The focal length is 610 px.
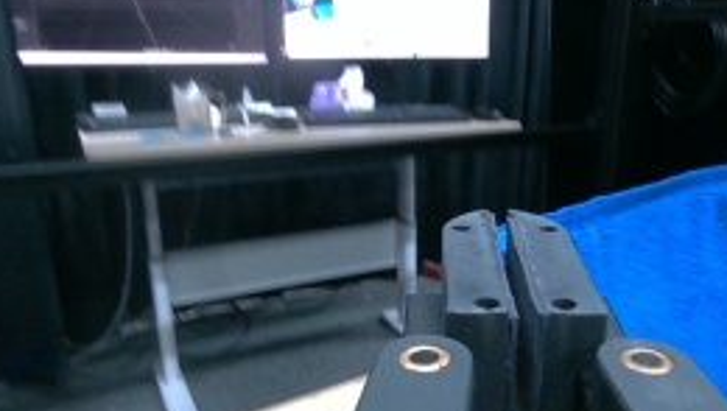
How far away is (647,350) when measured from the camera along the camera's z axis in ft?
0.227

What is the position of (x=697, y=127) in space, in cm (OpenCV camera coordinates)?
(82.0, -19.4, 140.7)

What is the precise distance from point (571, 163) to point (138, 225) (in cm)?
128.9

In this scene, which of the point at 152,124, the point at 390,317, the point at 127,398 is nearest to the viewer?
the point at 152,124

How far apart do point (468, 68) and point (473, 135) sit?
1.119 metres

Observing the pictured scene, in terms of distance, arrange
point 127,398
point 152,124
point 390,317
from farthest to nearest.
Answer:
point 390,317
point 127,398
point 152,124

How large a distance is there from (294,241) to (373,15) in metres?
0.687

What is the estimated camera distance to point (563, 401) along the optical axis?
77 mm

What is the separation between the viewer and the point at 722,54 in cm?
131.4

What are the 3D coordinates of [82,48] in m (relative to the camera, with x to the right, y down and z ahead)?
(-0.620, -0.348, 1.456)

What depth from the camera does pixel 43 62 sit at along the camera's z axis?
1.418m

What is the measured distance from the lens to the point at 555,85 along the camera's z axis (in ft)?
4.808

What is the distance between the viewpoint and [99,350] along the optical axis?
6.357 ft

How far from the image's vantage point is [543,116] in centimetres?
250.8

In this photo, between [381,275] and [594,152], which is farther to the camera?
[381,275]

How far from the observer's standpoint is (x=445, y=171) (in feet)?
8.009

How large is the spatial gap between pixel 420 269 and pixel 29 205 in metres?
1.483

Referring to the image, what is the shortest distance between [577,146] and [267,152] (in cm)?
82.4

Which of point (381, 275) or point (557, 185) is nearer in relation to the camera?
point (557, 185)

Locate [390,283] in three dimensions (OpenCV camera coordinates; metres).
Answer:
(0.111, 0.311, 2.407)

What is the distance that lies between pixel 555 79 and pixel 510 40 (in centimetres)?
99.9

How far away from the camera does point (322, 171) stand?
2.235 metres
